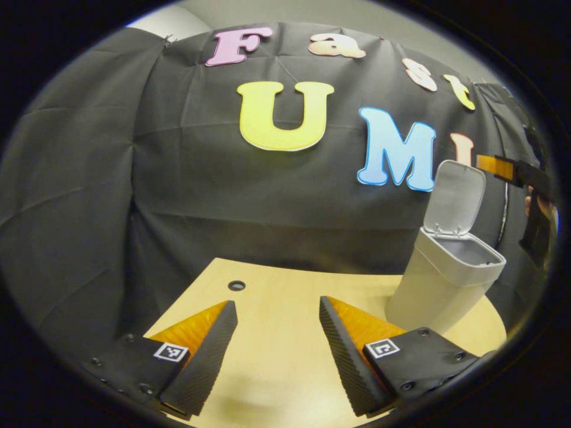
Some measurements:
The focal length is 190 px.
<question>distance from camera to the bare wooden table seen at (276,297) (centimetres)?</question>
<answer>50.3 centimetres</answer>
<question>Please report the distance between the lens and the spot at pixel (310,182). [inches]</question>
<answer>23.7 inches</answer>
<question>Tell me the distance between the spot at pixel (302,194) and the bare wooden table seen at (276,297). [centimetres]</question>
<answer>37.2 centimetres</answer>
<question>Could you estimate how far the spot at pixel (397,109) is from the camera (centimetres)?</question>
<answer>50.4 centimetres</answer>
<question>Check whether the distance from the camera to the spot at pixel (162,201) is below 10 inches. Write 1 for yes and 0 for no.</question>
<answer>0</answer>
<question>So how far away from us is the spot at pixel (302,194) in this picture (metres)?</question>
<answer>0.613 metres</answer>
